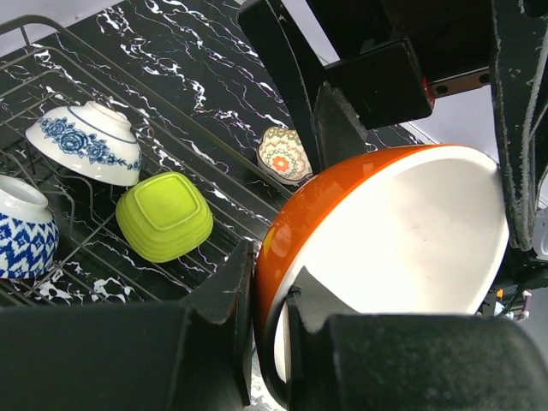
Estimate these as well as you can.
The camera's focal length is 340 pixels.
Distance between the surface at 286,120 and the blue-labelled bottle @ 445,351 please not in this picture
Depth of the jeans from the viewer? not found
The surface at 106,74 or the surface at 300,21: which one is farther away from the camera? the surface at 300,21
